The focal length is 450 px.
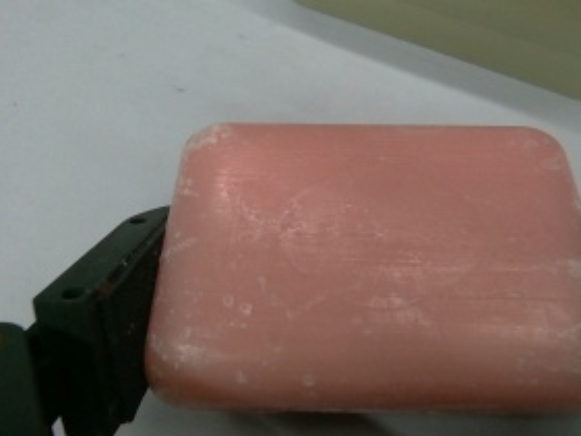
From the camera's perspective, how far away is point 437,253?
69 mm

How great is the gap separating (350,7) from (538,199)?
9.2 centimetres

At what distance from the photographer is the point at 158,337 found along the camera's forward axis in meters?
0.068

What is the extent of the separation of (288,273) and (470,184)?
0.034 m

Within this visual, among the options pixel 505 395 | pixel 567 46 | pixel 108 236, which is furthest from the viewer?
pixel 567 46

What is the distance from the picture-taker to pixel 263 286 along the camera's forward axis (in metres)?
0.069

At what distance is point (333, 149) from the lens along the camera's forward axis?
0.080 metres

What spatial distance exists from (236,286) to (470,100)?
0.300 feet

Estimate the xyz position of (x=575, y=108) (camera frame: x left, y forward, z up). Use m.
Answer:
(-0.080, 0.119, 0.031)

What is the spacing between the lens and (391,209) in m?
0.073

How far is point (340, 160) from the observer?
0.259 ft

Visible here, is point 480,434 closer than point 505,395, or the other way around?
point 505,395

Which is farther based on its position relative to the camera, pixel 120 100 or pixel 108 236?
pixel 120 100

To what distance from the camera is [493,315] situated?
6.4 centimetres

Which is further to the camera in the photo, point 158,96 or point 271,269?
point 158,96

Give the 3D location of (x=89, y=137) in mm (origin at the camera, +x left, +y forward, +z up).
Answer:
(56, 132, 23)

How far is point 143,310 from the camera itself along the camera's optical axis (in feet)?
0.250

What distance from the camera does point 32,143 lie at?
133 mm

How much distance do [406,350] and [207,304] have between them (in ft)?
0.098

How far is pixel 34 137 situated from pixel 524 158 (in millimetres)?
128

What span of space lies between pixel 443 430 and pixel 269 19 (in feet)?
0.420

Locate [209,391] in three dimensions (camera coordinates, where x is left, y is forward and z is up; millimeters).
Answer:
(11, 65, -25)

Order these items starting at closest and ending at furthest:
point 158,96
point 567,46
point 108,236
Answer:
point 108,236, point 567,46, point 158,96
